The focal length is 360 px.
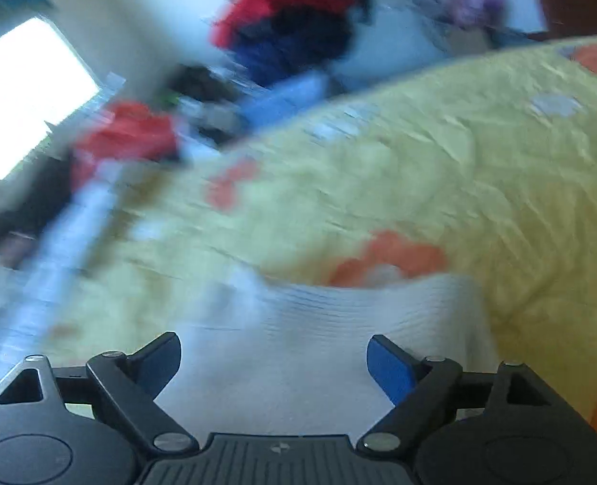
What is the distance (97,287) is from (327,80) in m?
0.58

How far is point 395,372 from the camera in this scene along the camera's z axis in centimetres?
10.5

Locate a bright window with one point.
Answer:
[11, 93]

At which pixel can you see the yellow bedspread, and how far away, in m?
[474,165], 0.290 m

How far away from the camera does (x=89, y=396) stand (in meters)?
0.07

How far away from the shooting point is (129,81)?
2280 millimetres

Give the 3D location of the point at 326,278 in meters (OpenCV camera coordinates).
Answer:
(0.023, 0.030, 0.295)

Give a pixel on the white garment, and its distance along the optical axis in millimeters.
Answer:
(331, 341), 191 millimeters

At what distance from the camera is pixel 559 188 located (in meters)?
0.22

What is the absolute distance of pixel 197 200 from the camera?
0.52 metres

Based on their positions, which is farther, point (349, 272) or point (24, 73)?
point (24, 73)

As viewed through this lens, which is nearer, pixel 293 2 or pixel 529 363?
pixel 529 363

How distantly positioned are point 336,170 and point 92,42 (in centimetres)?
269.1

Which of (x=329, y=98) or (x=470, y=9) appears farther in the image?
(x=470, y=9)

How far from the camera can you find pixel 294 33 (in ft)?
4.29

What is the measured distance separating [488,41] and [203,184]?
1.58 meters

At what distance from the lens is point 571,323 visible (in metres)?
0.16

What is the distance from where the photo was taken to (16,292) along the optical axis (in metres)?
0.57

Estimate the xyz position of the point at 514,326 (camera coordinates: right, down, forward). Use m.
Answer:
(0.130, 0.048, 0.181)

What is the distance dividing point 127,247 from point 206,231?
7.30 inches
